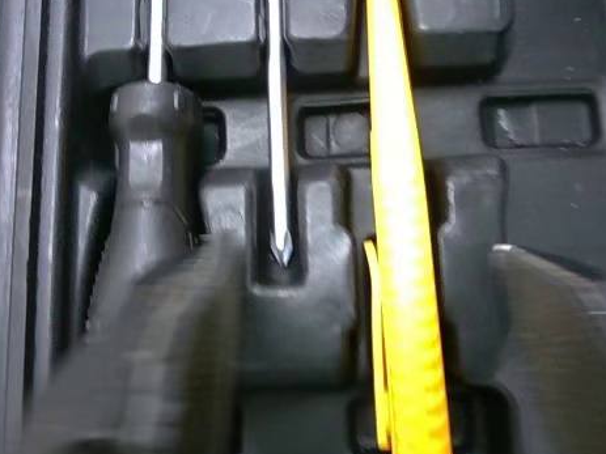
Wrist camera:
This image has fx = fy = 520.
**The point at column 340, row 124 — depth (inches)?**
5.0

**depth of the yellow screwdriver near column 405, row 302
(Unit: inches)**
4.1

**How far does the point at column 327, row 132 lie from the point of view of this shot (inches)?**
5.0

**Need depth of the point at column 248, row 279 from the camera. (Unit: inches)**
4.4

